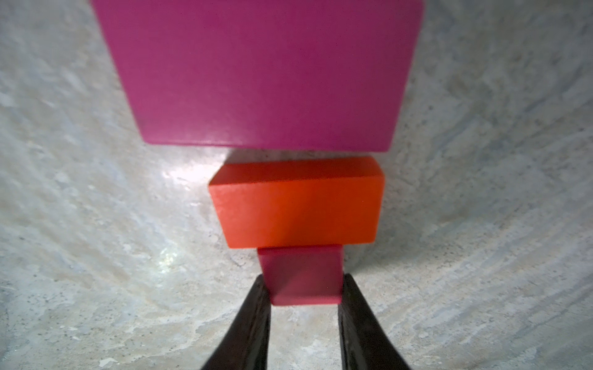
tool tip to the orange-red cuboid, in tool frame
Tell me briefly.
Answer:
Should be 0.1 in left, 2.0 in up and 0.3 in back.
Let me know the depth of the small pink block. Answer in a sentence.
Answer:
That's 3.1 in.
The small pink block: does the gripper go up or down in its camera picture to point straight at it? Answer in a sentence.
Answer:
Move up in the image.
